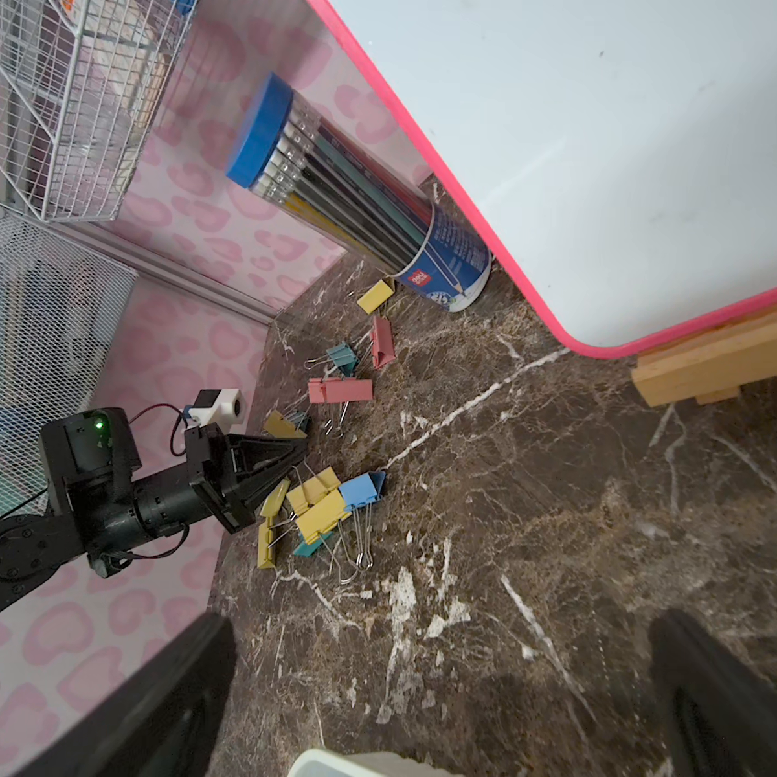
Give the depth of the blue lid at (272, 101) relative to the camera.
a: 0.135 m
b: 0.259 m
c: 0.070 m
b
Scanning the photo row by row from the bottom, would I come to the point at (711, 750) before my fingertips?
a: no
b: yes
b
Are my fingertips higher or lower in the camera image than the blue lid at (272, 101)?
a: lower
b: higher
a
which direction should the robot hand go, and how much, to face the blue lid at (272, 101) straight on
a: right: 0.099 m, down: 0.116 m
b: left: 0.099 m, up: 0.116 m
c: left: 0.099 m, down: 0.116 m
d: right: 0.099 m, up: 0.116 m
b
